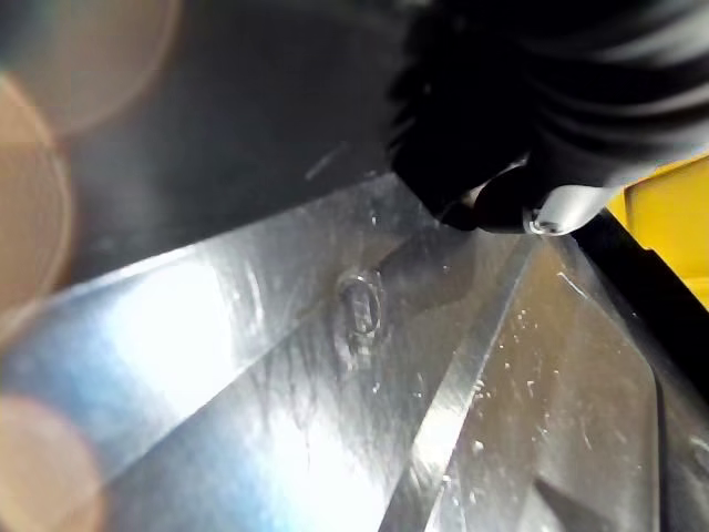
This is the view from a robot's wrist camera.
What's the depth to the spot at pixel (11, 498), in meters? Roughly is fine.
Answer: 0.08 meters
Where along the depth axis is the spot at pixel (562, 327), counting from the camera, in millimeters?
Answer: 152 millimeters
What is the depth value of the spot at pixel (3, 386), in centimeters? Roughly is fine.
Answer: 9 centimeters
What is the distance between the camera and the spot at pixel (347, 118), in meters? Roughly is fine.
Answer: 0.08 meters
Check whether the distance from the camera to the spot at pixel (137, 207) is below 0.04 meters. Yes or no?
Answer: No
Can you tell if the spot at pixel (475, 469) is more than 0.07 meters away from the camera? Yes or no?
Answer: Yes
